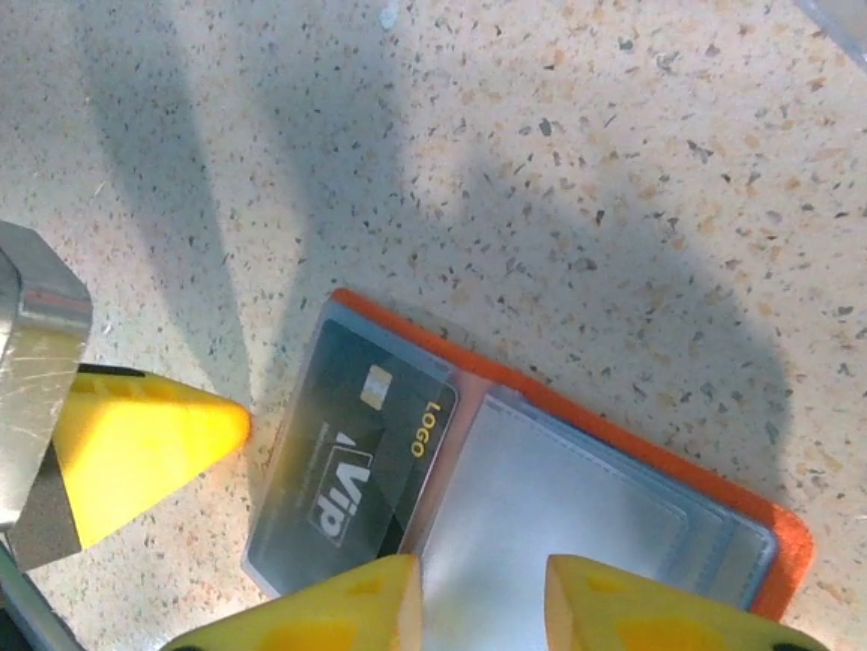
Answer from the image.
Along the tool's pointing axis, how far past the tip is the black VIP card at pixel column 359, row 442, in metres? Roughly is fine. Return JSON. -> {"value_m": 0.07}
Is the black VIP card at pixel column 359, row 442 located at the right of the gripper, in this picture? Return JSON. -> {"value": false}
